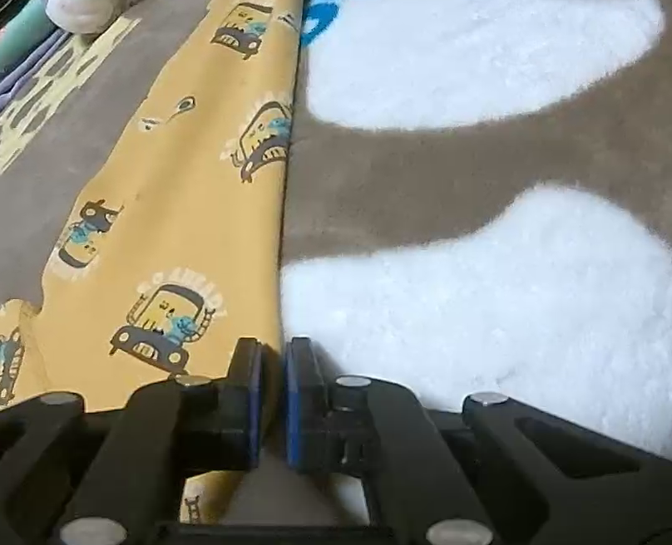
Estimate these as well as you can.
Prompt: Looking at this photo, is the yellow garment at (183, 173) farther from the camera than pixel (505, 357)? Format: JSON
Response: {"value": true}

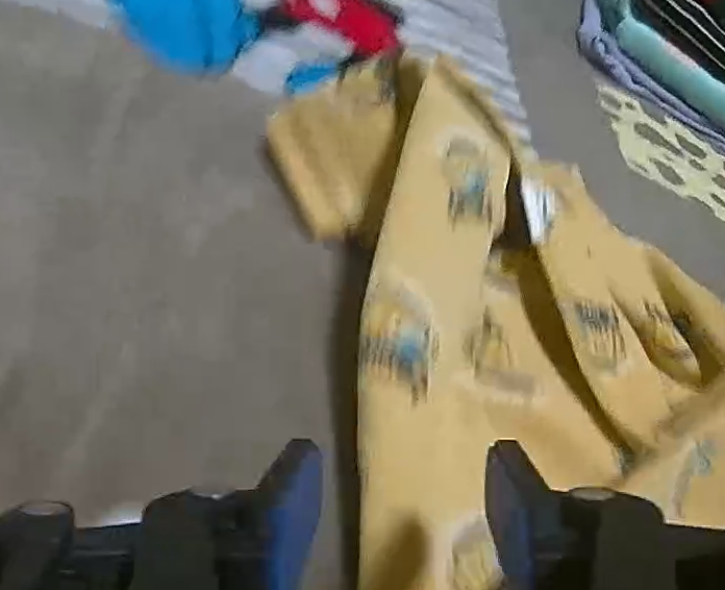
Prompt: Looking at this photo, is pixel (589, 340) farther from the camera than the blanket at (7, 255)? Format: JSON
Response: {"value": true}

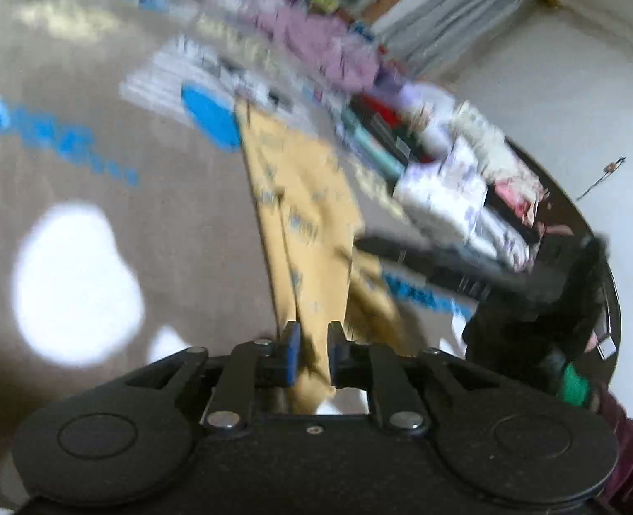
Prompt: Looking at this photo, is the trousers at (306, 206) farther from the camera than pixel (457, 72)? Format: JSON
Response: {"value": false}

